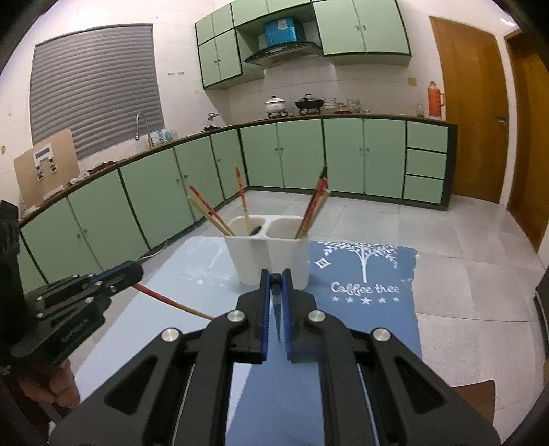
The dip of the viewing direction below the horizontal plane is 29°.
